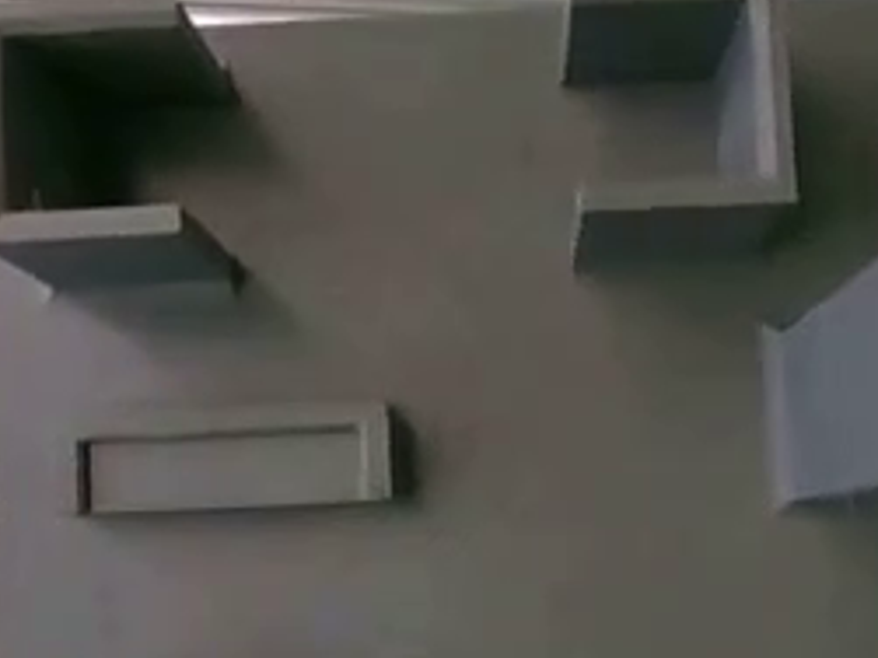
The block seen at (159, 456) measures 1.7 cm across.
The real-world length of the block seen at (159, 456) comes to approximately 5.4 cm.
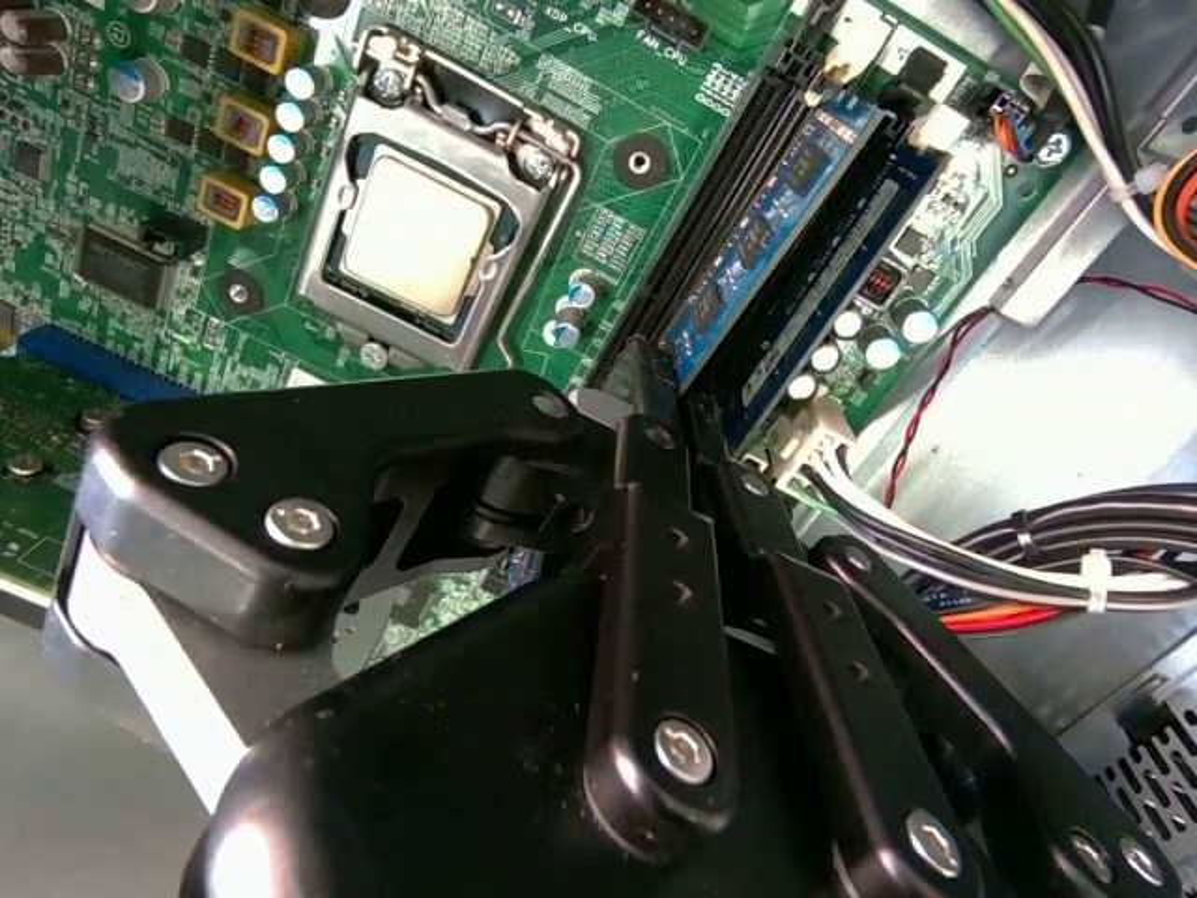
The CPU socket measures 5.0 cm across.
